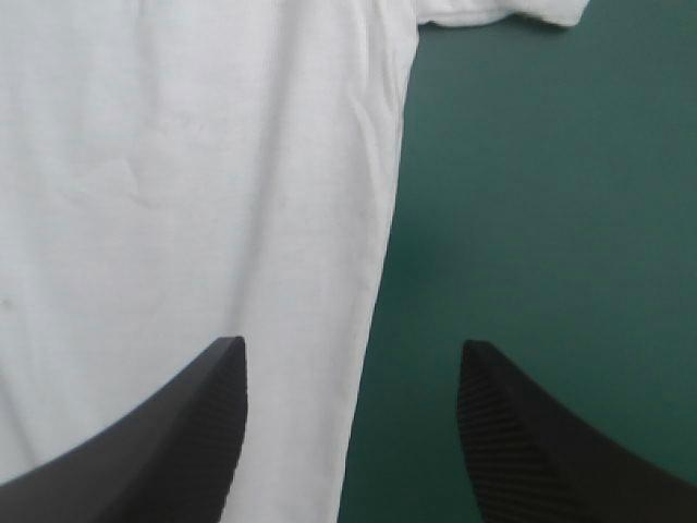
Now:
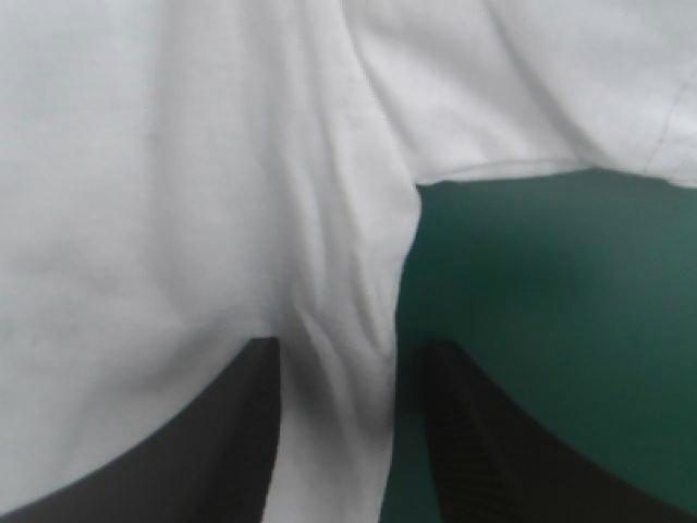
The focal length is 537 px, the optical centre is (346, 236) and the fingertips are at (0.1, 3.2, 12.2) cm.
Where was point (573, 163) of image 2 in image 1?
[496, 12]
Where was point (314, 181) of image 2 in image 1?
[364, 15]
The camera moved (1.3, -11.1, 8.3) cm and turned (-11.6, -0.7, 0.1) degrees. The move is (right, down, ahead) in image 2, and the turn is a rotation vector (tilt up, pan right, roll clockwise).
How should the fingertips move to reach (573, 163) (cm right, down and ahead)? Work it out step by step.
Match in image 1: (496, 12)
Lens distortion: small
Corrected for the turn = (496, 12) rotated by (11.6, 0.7, -0.1) degrees = (521, -131)
Parallax in y = -131 - 163 = -294 px
Pixels from centre = -131 - 236 = -367 px
Depth = (focal length * move down - pixels from centre * move ahead) / parallax = (537 * (-11.1) - (-367) * 8.3) / (-294) = (-5960.7 - (-3046.1)) / (-294) = -2914.6 / (-294) = 9.9 cm
Right of the camera = (x - centre x) * depth / focal length = (573 - 346) * 9.9 / 537 = 4.2 cm
Down from the camera = (y - centre y) * depth / focal length = (163 - 236) * 9.9 / 537 = -1.3 cm
From the fingertips = (right, down, depth) - fingertips = (4.2, -1.3, 9.9) - (0.1, 3.2, 12.2) = (4.1, -4.5, -2.3) cm
Would closing now pinch that exact spot? no
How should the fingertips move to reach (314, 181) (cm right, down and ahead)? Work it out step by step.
Match in image 1: (364, 15)
Lens distortion: small
Corrected for the turn = (364, 15) rotated by (11.6, 0.7, -0.1) degrees = (373, -126)
Parallax in y = -126 - 181 = -307 px
Pixels from centre = -126 - 236 = -362 px
Depth = (focal length * move down - pixels from centre * move ahead) / parallax = (537 * (-11.1) - (-362) * 8.3) / (-307) = (-5960.7 - (-3004.6)) / (-307) = -2956.1 / (-307) = 9.6 cm
Right of the camera = (x - centre x) * depth / focal length = (314 - 346) * 9.6 / 537 = -0.6 cm
Down from the camera = (y - centre y) * depth / focal length = (181 - 236) * 9.6 / 537 = -1.0 cm
From the fingertips = (right, down, depth) - fingertips = (-0.6, -1.0, 9.6) - (0.1, 3.2, 12.2) = (-0.7, -4.2, -2.6) cm
Would closing now pinch that exact spot? no
